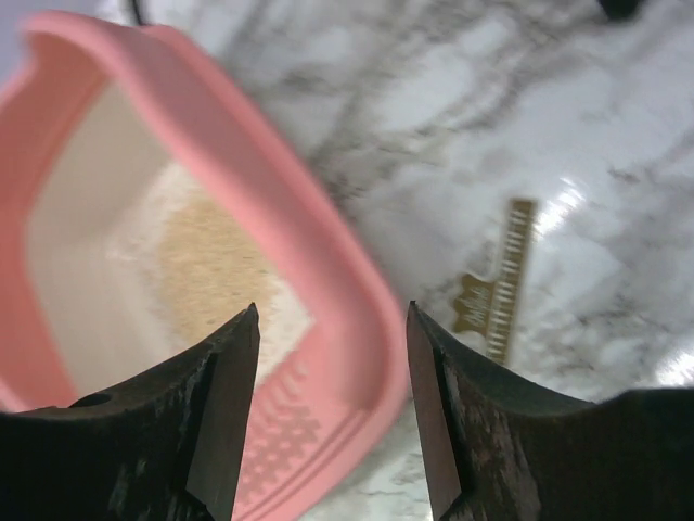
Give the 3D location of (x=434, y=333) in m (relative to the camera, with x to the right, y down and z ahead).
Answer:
(0.023, 0.019, 0.116)

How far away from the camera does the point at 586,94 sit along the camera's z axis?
26.7 centimetres

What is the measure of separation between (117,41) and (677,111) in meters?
0.334

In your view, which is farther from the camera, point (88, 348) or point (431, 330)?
point (88, 348)

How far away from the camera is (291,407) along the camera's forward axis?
0.244 metres

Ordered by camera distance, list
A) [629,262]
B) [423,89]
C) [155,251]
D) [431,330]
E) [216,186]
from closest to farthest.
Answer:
1. [431,330]
2. [216,186]
3. [629,262]
4. [423,89]
5. [155,251]

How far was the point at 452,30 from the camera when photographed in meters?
0.306

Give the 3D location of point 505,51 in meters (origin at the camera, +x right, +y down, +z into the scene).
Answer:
(0.107, -0.145, 0.289)

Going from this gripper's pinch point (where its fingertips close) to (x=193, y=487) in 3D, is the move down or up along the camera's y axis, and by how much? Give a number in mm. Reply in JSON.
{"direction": "down", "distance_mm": 26}

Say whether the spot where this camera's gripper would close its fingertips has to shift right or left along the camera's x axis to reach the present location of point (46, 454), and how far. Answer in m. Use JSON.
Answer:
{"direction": "left", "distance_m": 0.029}

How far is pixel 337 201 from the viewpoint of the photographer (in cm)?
34.2

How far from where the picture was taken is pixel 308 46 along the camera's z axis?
0.361 metres

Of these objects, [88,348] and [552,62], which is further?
[88,348]

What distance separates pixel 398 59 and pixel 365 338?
8.72 inches

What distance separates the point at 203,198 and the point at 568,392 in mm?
338

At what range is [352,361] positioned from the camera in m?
0.218

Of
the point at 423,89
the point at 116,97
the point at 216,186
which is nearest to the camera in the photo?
the point at 216,186

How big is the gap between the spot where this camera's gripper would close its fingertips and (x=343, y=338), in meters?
0.074

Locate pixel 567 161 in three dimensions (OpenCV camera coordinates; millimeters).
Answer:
(139, -65, 270)

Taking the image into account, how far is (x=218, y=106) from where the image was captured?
0.885 feet

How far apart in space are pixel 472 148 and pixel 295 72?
0.171 metres

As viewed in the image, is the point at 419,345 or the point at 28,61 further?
the point at 28,61

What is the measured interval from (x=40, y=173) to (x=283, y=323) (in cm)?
24.6

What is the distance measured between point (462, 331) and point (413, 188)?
0.109 meters

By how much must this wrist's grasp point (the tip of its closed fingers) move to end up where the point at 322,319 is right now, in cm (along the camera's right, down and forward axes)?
(-0.8, 1.0, 7.6)

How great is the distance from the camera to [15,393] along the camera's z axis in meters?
0.303

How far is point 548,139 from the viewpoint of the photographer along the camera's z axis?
27.6 centimetres
